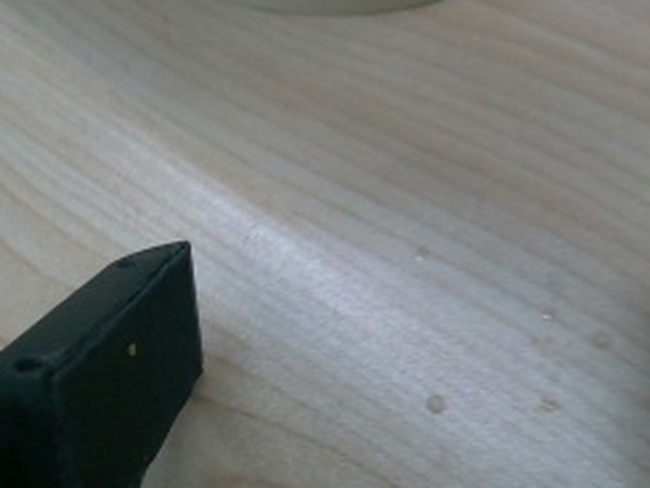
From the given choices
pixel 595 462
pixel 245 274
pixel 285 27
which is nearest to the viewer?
pixel 595 462

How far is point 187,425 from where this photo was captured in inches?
4.00

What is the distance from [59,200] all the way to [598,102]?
11.6 cm

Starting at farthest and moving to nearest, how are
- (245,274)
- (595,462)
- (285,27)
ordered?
(285,27)
(245,274)
(595,462)

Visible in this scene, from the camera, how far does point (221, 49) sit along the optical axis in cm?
13.8

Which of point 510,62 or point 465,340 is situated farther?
point 510,62

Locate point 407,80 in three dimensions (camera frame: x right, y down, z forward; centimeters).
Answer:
(1.9, -3.7, 12.9)

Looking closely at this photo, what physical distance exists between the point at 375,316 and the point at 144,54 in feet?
0.275

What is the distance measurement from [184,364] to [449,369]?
1.75 inches

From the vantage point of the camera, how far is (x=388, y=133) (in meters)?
0.123

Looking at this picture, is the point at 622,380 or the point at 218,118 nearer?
the point at 622,380

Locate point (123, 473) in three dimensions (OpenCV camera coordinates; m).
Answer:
(-0.023, 0.027, 0.070)

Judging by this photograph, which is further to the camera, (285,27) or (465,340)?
(285,27)

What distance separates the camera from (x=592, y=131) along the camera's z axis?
4.63 inches

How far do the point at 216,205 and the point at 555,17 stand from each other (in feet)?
0.300

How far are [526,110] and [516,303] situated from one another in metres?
0.045

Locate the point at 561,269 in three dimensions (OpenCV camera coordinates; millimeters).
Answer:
(45, 5, 105)

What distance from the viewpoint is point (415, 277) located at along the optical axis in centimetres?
10.8

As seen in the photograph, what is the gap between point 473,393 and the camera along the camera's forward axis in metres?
0.098

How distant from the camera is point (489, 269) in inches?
4.21

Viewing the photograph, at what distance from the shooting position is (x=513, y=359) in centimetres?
9.9

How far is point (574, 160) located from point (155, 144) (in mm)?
89

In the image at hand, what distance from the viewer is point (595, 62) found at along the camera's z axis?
125mm
